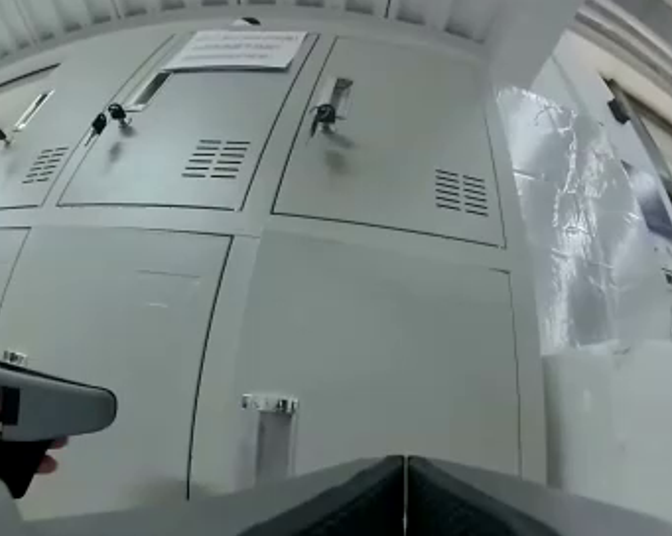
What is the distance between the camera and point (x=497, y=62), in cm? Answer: about 120 centimeters
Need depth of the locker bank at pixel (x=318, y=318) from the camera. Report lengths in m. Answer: about 0.26 meters
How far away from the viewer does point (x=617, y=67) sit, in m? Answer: about 2.34 meters
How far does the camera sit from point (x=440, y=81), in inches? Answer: about 18 inches
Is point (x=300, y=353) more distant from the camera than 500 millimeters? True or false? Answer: false
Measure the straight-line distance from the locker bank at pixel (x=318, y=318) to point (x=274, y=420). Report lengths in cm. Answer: about 9 centimeters
